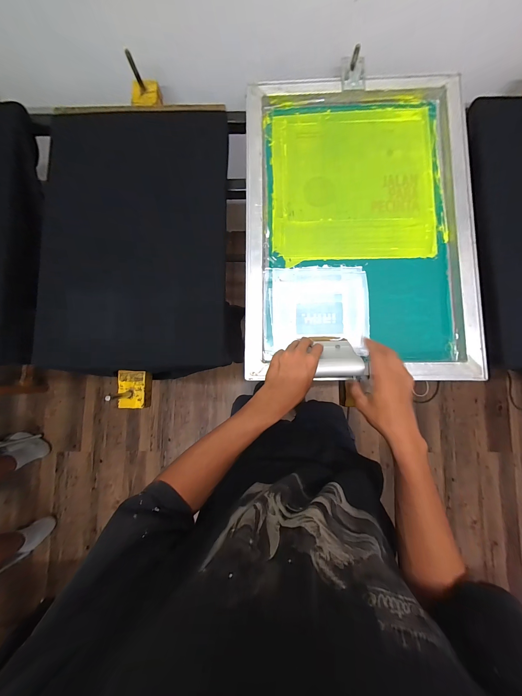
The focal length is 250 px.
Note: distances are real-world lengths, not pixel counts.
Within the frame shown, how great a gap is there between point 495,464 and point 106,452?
2.06 meters

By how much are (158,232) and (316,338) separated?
0.42 meters

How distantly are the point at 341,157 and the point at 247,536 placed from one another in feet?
2.34

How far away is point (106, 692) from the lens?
0.15m

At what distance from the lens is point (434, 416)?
1314 mm

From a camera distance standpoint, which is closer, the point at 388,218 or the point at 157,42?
the point at 388,218

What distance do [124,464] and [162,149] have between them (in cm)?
146.6

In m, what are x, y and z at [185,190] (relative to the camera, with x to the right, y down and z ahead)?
(-0.177, -0.372, 0.579)

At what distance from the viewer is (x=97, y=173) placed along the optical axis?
560mm

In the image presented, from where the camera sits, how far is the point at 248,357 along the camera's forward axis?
496 mm

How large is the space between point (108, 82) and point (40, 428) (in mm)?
1718

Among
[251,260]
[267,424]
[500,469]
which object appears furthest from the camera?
[500,469]

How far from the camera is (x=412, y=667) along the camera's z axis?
0.539 feet

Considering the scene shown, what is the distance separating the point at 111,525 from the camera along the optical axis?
0.28 m

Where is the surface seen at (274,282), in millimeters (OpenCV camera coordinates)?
(29, -142, 532)

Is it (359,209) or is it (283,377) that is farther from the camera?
(359,209)

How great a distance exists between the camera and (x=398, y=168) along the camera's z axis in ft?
1.79

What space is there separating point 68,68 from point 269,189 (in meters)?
1.10

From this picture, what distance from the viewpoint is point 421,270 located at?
20.70 inches

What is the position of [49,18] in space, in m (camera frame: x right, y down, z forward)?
(-0.742, -1.156, 0.862)

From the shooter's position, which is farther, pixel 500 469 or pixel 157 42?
pixel 500 469

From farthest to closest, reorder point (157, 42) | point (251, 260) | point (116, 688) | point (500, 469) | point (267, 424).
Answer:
point (500, 469) > point (157, 42) > point (251, 260) > point (267, 424) > point (116, 688)

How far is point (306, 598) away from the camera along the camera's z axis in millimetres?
188
